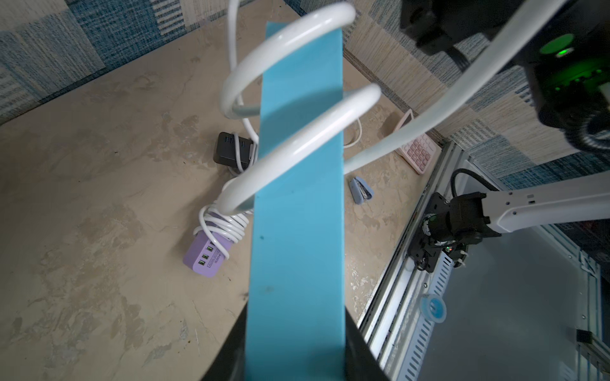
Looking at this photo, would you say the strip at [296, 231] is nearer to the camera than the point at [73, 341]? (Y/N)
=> Y
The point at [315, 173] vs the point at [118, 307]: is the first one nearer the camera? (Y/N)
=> Y
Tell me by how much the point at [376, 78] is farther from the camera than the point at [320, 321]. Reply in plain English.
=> Around 61.0cm, I think.
